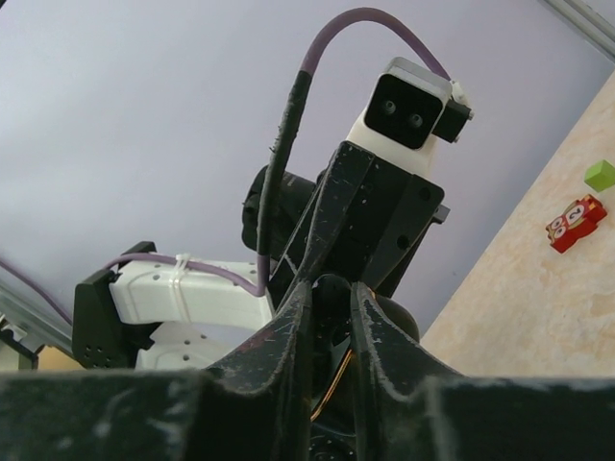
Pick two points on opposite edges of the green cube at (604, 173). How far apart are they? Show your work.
Actual span ≈ 3.6 cm
Edge pixels: (591, 187), (612, 165)
Apparent span = √((612 - 591)² + (187 - 165)²) = 30 px
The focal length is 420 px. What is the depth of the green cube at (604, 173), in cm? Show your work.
Depth = focal length × actual span / apparent span = 420 × 3.6 / 30 = 50.4 cm
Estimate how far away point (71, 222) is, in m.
0.74
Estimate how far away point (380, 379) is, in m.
0.07
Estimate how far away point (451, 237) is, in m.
0.78
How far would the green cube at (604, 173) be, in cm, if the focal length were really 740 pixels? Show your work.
Depth = focal length × actual span / apparent span = 740 × 3.6 / 30 = 88.8 cm
